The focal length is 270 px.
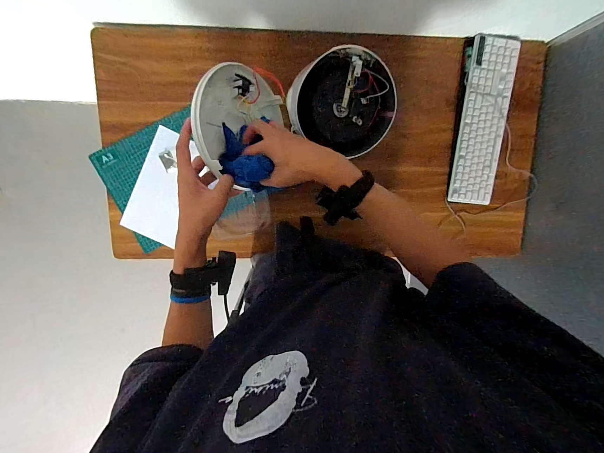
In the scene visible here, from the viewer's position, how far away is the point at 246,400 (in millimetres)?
239

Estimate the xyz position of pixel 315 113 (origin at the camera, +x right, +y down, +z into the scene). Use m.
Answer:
(0.029, -0.245, 0.585)

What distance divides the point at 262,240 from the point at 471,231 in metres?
0.707

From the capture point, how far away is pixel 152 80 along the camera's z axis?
2.399 ft

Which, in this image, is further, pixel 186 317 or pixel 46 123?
pixel 46 123

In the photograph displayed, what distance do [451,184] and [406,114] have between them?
0.795ft

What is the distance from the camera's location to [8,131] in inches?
59.85

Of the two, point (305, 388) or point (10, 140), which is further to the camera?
point (10, 140)

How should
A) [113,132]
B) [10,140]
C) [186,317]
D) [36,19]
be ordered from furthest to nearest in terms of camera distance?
[10,140] > [36,19] > [113,132] > [186,317]

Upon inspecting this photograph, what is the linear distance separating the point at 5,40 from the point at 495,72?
2063mm

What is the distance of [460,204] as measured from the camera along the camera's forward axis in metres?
0.763

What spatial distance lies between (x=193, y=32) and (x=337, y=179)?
0.683m

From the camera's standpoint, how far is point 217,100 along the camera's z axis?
43.9 centimetres

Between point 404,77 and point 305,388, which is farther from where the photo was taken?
point 404,77

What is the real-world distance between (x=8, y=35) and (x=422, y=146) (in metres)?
1.940

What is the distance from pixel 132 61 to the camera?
2.323 feet

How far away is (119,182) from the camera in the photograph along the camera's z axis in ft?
2.422

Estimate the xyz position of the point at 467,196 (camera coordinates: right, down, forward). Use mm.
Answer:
(465, -85, 754)

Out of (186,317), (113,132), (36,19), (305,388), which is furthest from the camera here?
(36,19)

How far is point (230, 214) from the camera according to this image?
2.437 feet

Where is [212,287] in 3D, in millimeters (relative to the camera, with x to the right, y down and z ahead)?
(-147, 101, 445)

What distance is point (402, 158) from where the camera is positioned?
0.818 m

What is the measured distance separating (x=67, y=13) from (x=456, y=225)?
6.783 feet
